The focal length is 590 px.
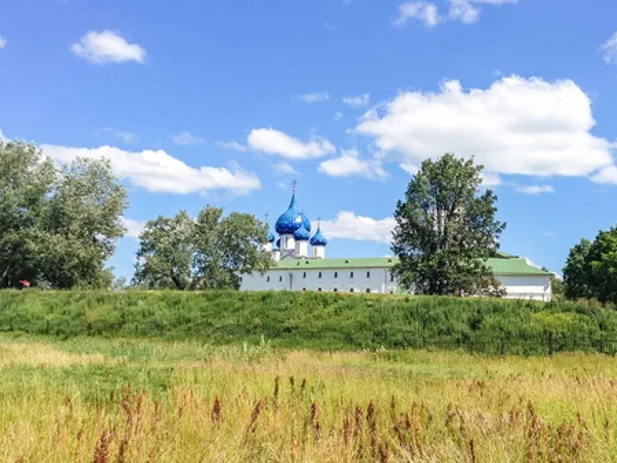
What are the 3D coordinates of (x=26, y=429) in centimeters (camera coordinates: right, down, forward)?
(-231, 163, 495)

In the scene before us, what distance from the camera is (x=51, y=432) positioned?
197 inches

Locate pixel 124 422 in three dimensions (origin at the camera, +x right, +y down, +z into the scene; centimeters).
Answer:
(-170, 177, 556)

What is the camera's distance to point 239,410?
21.3 feet

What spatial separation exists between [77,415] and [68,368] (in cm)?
504

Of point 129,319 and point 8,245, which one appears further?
point 8,245

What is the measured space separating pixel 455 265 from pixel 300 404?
4082cm

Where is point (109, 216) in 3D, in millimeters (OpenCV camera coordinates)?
(-16530, -1253, 49861)

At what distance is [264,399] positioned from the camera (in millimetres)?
6636

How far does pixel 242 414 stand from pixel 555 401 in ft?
13.5

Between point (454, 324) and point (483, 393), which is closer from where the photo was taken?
point (483, 393)

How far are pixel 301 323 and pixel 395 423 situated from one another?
25.7m

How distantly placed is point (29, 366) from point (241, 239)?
59.3m

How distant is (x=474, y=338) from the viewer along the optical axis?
93.7 feet

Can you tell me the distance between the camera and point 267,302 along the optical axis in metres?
34.4

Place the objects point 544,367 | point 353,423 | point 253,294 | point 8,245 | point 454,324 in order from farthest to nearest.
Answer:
point 8,245
point 253,294
point 454,324
point 544,367
point 353,423

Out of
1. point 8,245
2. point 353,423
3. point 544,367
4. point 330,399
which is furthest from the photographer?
point 8,245

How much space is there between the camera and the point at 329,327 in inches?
1207

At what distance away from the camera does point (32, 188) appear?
162 ft

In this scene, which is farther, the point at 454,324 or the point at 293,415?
the point at 454,324

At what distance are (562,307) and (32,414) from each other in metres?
29.6

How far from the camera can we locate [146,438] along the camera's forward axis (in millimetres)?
4967

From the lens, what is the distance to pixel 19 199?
4873cm
